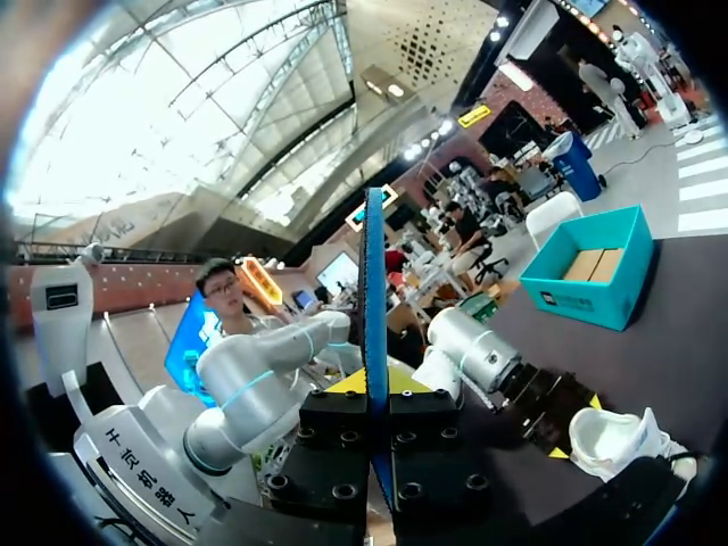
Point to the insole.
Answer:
(374, 286)

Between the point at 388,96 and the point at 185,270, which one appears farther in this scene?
the point at 388,96

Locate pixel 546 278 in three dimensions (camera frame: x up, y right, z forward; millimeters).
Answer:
(6, 555, 661)

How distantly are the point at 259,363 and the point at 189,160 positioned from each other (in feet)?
16.38

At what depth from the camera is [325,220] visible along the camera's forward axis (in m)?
7.42

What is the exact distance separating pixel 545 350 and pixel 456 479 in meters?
0.64

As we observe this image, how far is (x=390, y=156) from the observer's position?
6751 millimetres

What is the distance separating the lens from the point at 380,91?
5004 mm

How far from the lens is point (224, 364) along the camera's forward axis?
30.4cm

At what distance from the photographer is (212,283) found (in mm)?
781

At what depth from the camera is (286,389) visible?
0.34 m

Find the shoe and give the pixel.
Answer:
[620, 437]

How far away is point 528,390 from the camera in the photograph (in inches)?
11.57

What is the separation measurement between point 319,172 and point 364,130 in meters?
1.80

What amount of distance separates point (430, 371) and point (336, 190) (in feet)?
23.31

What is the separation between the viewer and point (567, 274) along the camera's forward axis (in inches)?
25.25

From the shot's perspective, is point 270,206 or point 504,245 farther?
point 270,206

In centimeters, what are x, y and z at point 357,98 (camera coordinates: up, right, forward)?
(499.8, -61.2, 520.3)

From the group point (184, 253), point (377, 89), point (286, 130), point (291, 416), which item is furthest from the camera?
point (377, 89)
